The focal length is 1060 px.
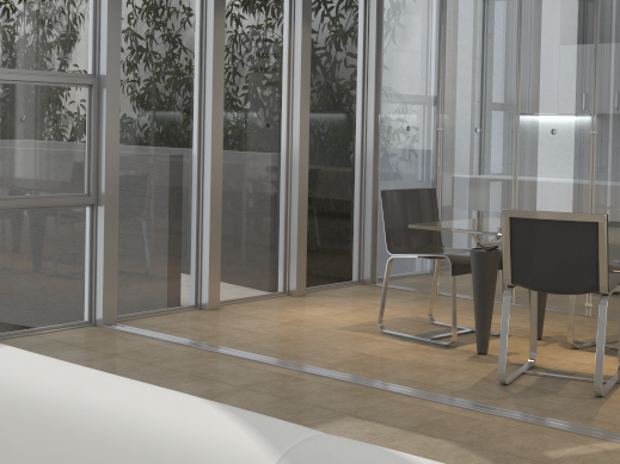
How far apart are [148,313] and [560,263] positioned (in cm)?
313

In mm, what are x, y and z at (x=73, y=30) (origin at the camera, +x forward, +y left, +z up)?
(6685, 1497, 1279)

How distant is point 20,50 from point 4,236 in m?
1.13

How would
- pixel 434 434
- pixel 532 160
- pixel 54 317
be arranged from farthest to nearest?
pixel 532 160 > pixel 54 317 > pixel 434 434

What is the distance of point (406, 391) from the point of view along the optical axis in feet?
17.5

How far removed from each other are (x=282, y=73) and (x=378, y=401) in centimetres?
362

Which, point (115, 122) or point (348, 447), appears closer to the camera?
point (348, 447)

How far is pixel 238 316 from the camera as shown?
7379mm

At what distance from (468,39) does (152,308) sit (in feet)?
10.4

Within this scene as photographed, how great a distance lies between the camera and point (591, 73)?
7439mm

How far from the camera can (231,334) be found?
6.75 m

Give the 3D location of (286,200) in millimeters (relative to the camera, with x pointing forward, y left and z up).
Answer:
(8260, 185, 244)

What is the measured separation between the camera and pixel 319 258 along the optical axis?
28.3 ft

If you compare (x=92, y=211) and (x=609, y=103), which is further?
(x=609, y=103)

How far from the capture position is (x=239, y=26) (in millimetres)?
7742

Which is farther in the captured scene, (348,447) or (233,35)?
(233,35)

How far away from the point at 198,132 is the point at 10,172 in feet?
5.01

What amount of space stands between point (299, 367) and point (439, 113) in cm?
322

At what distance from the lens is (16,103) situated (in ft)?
21.1

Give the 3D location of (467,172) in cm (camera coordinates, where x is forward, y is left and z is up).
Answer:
(823, -123, 47)

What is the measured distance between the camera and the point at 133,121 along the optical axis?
7.10 m

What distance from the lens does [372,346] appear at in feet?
21.2

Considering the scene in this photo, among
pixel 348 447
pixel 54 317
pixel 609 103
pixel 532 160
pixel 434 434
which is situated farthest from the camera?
pixel 532 160
